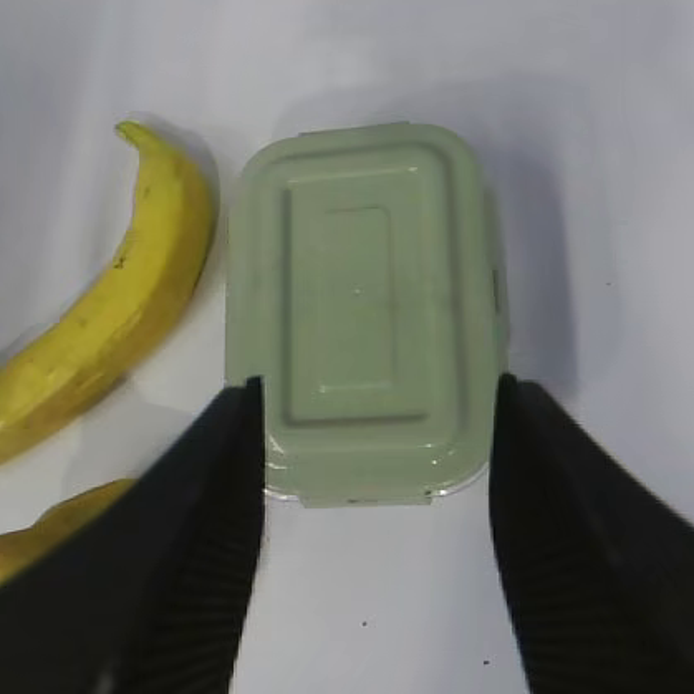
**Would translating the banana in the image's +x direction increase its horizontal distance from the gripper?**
no

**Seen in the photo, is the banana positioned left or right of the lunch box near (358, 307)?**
left

